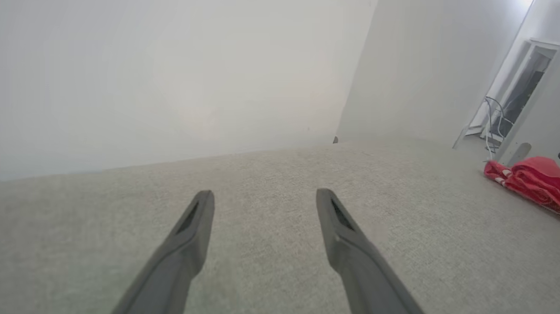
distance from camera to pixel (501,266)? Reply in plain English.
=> Around 22.2 centimeters.
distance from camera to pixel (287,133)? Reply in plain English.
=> Around 55.8 centimeters.
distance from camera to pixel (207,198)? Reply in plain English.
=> Around 9.6 centimeters.
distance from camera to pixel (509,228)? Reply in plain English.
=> Around 27.5 centimeters.
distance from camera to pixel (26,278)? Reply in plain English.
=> Around 14.3 centimeters.
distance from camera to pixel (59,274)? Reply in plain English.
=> Around 14.9 centimeters.
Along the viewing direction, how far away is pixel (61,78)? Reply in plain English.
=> About 30.7 centimeters.
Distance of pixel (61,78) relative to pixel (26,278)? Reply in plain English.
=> Around 27.1 centimeters.
